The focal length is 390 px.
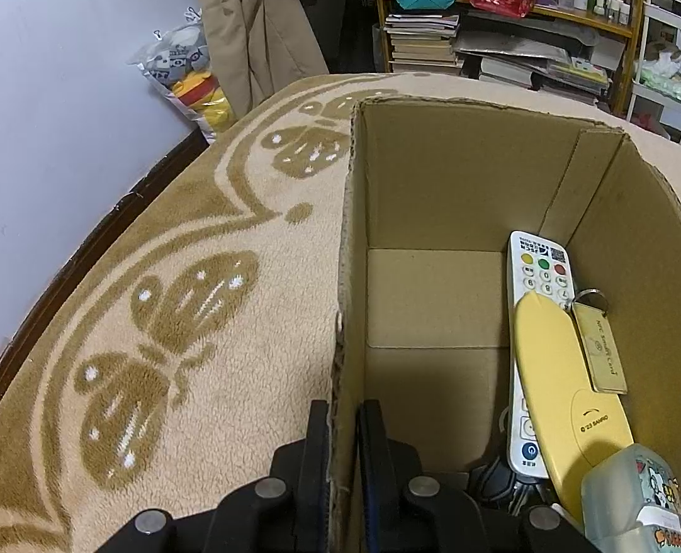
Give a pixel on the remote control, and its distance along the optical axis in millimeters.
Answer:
[537, 272], 199 millimeters

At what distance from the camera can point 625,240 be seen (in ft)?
0.522

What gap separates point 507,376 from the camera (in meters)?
0.186

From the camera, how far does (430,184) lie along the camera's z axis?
19.9 centimetres

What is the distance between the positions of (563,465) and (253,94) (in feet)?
3.597

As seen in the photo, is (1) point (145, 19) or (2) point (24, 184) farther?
(1) point (145, 19)

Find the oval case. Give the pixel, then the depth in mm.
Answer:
[570,399], 144 mm

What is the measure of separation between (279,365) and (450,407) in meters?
0.101

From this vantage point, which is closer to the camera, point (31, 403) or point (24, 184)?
point (31, 403)

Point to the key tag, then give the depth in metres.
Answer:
[602, 350], 0.159 metres

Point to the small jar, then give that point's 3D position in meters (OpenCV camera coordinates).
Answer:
(639, 518), at (0.096, 0.074, 0.077)

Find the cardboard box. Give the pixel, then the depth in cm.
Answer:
(664, 253), 12.8 cm

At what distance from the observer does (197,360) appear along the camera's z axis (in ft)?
0.769

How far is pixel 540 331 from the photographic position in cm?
16.6

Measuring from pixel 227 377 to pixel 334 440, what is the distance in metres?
0.156

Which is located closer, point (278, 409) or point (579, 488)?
point (579, 488)

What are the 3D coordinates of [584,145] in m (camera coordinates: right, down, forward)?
(0.123, -0.070, 0.162)

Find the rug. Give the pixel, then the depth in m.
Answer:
(199, 341), 0.243 m

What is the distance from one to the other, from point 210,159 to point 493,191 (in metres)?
0.309

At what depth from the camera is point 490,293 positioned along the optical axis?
217 mm

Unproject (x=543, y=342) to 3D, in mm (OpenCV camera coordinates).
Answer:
(95, 29, 162)

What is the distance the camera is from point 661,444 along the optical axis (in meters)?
0.115

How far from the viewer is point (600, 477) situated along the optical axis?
0.328 ft
